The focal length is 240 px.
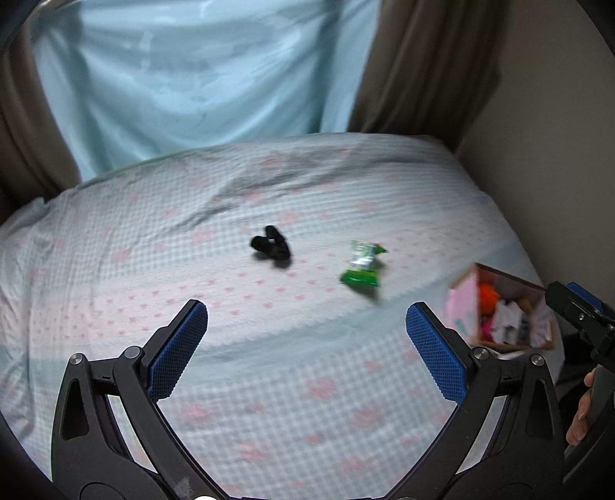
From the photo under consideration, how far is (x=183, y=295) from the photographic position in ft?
1.277

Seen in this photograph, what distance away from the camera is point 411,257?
1.654 ft

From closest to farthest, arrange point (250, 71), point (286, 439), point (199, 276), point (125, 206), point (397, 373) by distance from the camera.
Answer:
point (286, 439) < point (397, 373) < point (199, 276) < point (125, 206) < point (250, 71)

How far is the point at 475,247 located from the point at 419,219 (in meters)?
0.194

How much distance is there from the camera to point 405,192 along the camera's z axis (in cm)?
63.9

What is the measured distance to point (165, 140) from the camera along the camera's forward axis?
0.685 metres

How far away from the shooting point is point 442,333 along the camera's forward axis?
0.253ft

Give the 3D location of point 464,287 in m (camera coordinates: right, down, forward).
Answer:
(0.338, 0.103, 0.425)

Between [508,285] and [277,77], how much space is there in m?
0.911

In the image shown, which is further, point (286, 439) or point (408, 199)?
point (408, 199)

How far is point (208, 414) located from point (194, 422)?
31 millimetres

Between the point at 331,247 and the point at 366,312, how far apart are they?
0.155 meters

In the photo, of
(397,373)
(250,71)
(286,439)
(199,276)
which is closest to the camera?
(286,439)

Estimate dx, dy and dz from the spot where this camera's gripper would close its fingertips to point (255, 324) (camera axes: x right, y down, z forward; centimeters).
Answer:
(-9.0, 10.8, 24.7)

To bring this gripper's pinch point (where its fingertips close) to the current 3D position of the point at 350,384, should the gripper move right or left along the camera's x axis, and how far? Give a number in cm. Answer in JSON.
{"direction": "right", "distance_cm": 6.9}

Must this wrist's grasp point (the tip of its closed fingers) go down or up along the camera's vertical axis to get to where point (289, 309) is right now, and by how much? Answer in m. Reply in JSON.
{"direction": "down", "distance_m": 0.086}

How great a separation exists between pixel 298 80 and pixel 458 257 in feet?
2.529

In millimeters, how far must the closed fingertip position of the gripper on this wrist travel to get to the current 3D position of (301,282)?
312

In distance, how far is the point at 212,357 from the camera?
330 millimetres

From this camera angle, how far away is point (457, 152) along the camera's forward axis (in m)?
0.916

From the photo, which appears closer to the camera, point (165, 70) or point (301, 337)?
point (301, 337)

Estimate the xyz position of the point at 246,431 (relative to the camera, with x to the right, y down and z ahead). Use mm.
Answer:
(-93, 290, 263)

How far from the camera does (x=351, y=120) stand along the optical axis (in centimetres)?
83.3

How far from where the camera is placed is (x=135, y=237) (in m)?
0.444

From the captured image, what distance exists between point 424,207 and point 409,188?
0.079 meters

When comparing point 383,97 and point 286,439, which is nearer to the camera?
point 286,439

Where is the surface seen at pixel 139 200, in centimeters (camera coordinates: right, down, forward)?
(-44.9, -10.5, 50.8)
